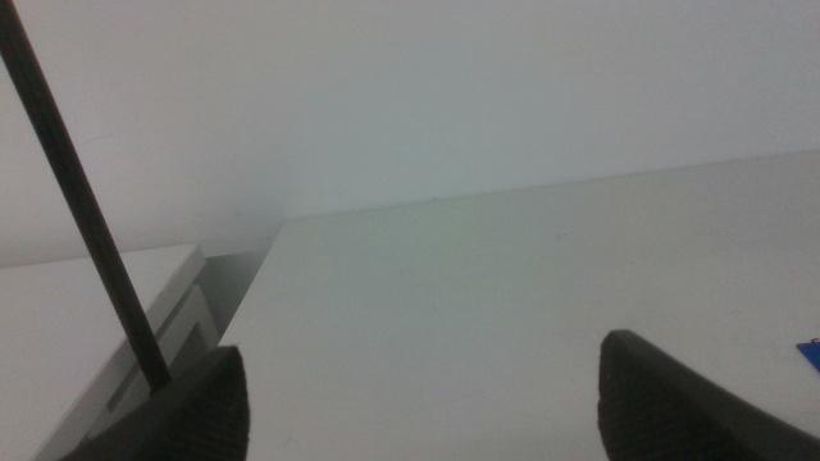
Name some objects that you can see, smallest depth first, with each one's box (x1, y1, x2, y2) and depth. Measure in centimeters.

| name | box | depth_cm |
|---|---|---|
| blue object | [796, 338, 820, 371] | 35.2 |
| white cabinet | [0, 245, 218, 461] | 44.6 |

